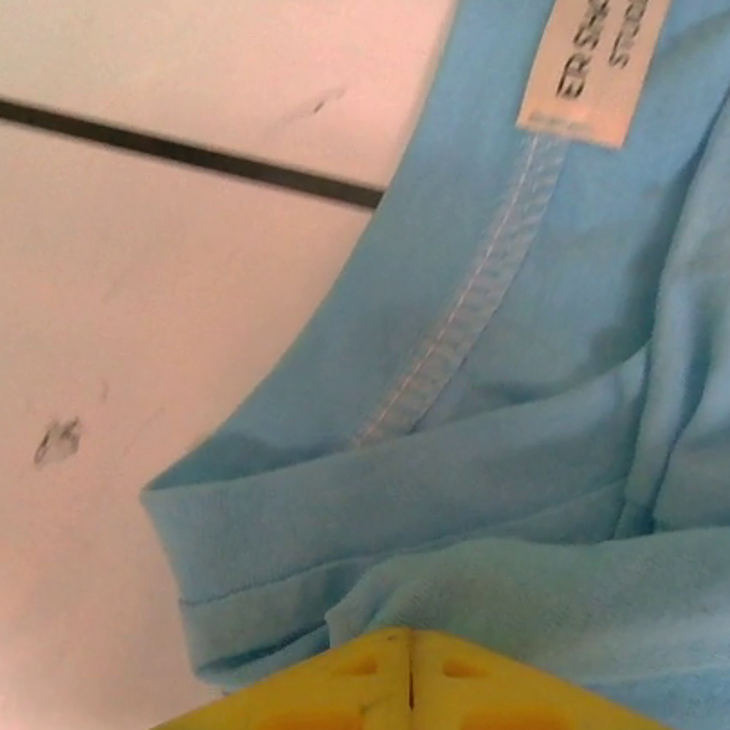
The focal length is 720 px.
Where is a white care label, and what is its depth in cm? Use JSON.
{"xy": [608, 15], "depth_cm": 11.0}
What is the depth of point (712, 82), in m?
0.108
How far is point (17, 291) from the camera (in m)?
0.115
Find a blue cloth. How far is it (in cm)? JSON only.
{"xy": [620, 417], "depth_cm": 10.4}
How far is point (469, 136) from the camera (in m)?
0.110
